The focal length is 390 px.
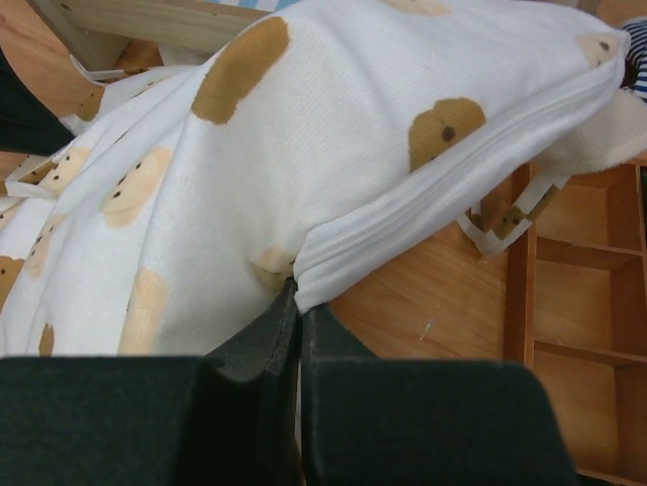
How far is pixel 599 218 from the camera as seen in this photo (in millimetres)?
368

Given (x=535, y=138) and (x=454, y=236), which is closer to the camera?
(x=535, y=138)

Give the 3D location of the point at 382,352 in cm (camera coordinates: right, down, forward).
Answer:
(5.5, 10.0, 35.0)

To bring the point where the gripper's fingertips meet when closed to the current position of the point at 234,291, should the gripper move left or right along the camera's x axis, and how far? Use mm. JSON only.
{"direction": "left", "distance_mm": 21}

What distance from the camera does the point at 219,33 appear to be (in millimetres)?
344

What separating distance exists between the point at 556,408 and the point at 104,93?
489 mm

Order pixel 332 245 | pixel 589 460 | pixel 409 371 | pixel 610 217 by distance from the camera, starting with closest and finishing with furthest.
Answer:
1. pixel 409 371
2. pixel 332 245
3. pixel 589 460
4. pixel 610 217

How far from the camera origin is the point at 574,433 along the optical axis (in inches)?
12.12

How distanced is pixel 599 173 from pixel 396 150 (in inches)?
13.42

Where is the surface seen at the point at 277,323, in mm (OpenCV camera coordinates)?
(-11, 21, 100)

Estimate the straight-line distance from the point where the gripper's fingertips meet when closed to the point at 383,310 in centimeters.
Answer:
22.7

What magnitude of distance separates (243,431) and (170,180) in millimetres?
86

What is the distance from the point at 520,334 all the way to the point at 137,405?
334 mm

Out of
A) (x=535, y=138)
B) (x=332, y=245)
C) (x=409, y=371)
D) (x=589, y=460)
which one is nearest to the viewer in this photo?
(x=409, y=371)

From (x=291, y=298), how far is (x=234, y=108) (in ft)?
0.200

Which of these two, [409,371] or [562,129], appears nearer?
[409,371]

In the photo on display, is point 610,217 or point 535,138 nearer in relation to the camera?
point 535,138

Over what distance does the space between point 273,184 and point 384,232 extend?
0.037m

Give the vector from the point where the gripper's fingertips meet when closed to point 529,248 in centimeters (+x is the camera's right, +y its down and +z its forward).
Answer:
(17.8, -1.3, 17.3)

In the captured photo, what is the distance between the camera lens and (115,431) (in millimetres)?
30

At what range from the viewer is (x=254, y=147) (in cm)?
12.3

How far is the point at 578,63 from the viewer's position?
13.4 cm

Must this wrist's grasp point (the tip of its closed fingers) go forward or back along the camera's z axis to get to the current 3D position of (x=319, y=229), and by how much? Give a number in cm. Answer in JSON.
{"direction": "back", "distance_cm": 3.6}

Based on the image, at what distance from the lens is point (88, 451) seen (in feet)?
0.095

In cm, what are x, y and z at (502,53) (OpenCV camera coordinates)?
(6.0, -6.2, 12.9)

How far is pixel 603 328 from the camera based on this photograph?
1.094ft

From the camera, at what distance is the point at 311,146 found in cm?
12.0
